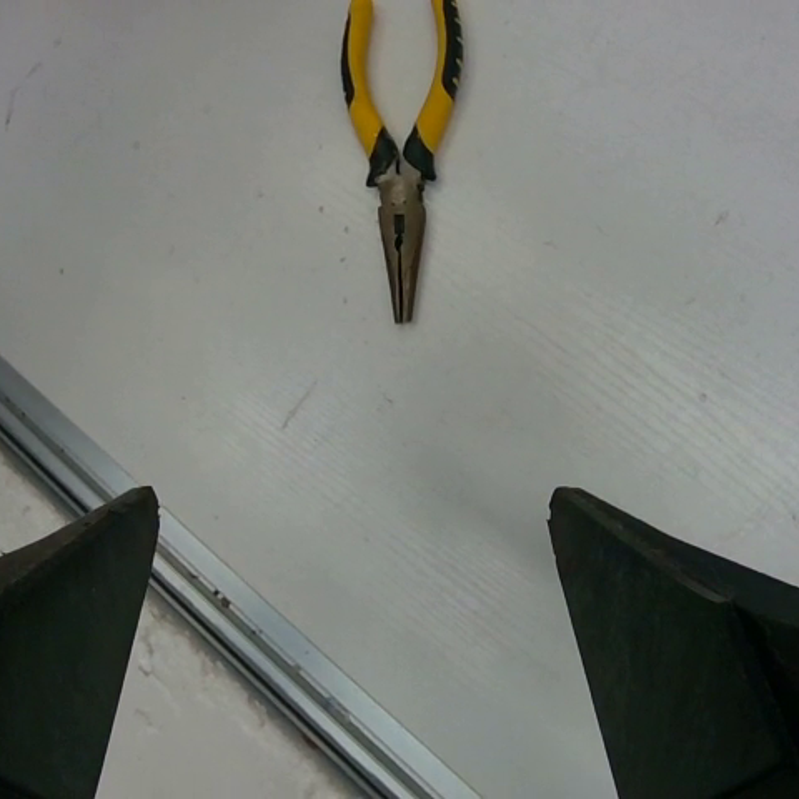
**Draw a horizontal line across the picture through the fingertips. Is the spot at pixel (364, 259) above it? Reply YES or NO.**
YES.

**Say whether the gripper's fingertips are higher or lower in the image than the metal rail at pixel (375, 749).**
The gripper's fingertips are higher in the image.

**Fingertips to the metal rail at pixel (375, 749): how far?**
The gap is 208 millimeters.

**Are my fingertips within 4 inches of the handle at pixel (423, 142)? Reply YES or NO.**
NO.

